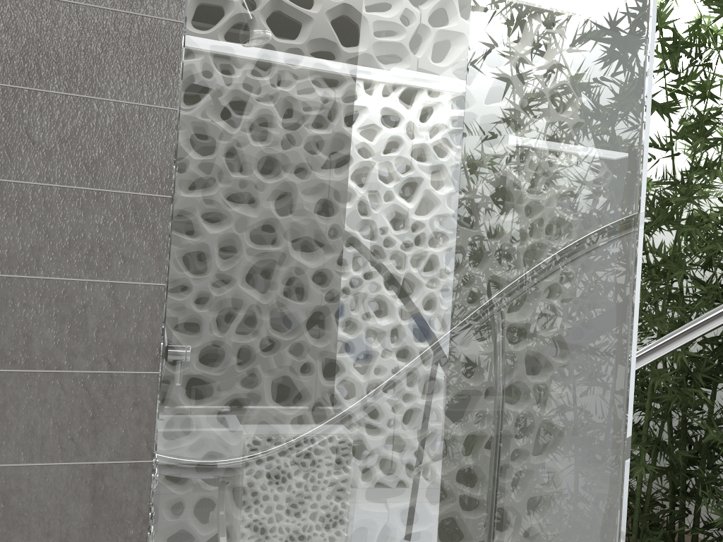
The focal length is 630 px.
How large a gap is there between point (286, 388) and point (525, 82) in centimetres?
69

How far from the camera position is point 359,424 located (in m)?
1.05

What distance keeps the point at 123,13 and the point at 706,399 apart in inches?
135

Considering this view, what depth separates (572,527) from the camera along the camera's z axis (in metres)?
1.18

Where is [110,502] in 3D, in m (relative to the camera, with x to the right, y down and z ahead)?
(-0.37, 0.34, 0.93)

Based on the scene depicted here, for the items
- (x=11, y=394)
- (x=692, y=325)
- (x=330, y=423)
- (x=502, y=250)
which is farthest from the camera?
(x=692, y=325)

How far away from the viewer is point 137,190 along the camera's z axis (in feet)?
3.06

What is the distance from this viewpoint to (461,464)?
1108 mm

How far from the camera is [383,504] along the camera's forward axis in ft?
3.48

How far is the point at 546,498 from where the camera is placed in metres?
1.16

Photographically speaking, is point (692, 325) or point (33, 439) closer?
point (33, 439)

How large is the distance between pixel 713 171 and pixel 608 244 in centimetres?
230

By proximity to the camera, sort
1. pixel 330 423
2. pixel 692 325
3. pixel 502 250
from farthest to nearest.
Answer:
pixel 692 325, pixel 502 250, pixel 330 423

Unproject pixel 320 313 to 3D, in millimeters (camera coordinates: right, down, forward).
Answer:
(-68, 70, 1024)

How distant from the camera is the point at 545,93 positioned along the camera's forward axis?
1155 mm

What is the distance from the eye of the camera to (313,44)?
1.02m

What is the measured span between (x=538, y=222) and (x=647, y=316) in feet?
8.13

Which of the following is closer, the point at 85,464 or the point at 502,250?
the point at 85,464

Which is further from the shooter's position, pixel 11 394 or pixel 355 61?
pixel 355 61

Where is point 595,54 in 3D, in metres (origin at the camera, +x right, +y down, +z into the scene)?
(0.44, -0.41, 1.19)

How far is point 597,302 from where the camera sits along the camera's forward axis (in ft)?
3.92

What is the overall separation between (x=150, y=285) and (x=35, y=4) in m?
0.43

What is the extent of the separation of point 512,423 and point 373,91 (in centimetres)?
64
